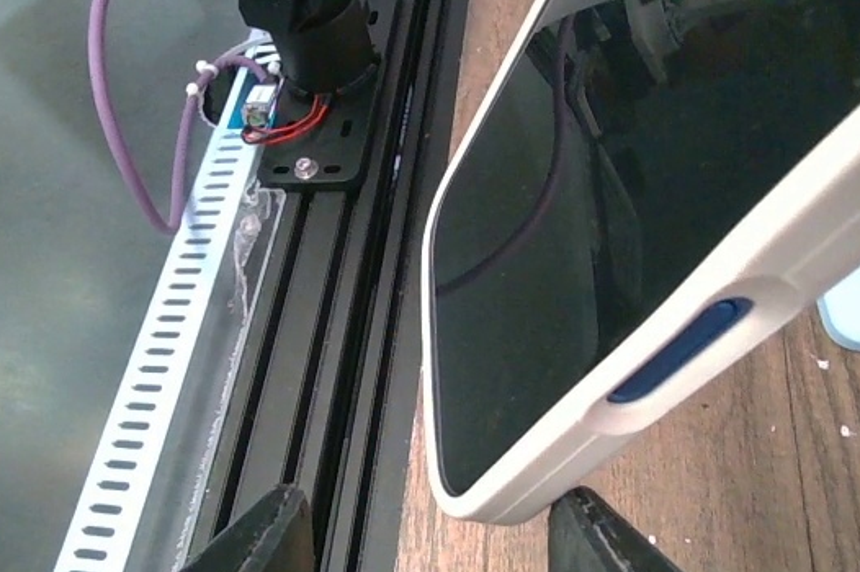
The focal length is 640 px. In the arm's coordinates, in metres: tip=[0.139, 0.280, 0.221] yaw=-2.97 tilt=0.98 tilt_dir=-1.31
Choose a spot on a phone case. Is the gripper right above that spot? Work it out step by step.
Phone case: pixel (849, 237)
Where the gripper would land: (430, 524)
Offset right in the image ~ 0.041 m
Offset up in the image ~ 0.011 m
Image right, in the arm's axes = (cos(yaw), sin(yaw)) = (cos(-2.97), sin(-2.97)) = (-0.985, -0.171)
Image up, in the arm's axes = (-sin(yaw), cos(yaw)) = (0.171, -0.985)
Move = offset right * image right + offset up * image up = 0.041 * (-0.985, -0.171) + 0.011 * (0.171, -0.985) = (-0.039, -0.018) m
Goal = tip + move = (0.139, 0.280) + (-0.039, -0.018) = (0.100, 0.262) m
Distance to move = sqrt((-0.039)**2 + (-0.018)**2) = 0.043 m
Lined up (within 0.02 m)? 0.043 >= 0.02, so no
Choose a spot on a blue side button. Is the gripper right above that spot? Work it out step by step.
Blue side button: pixel (682, 352)
Where the gripper would land: (430, 524)
Offset right in the image ~ 0.030 m
Offset up in the image ~ 0.009 m
Image right, in the arm's axes = (cos(yaw), sin(yaw)) = (cos(-2.97), sin(-2.97)) = (-0.985, -0.171)
Image up, in the arm's axes = (-sin(yaw), cos(yaw)) = (0.171, -0.985)
Move = offset right * image right + offset up * image up = 0.030 * (-0.985, -0.171) + 0.009 * (0.171, -0.985) = (-0.028, -0.014) m
Goal = tip + move = (0.139, 0.280) + (-0.028, -0.014) = (0.111, 0.266) m
Distance to move = sqrt((-0.028)**2 + (-0.014)**2) = 0.031 m
Lined up (within 0.02 m)? 0.031 >= 0.02, so no
